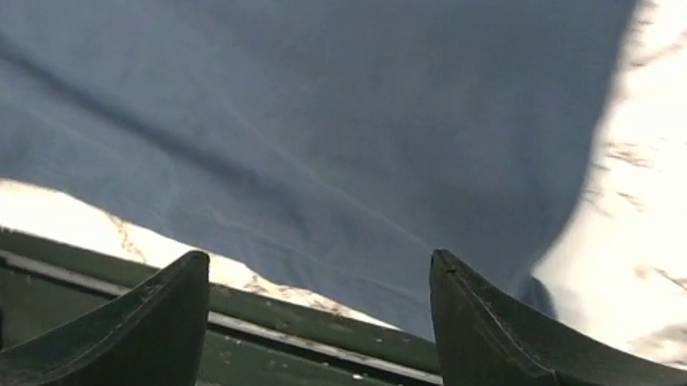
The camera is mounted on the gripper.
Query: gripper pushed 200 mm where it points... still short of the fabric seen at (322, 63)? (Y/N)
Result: N
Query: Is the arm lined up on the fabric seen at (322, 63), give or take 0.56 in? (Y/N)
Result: N
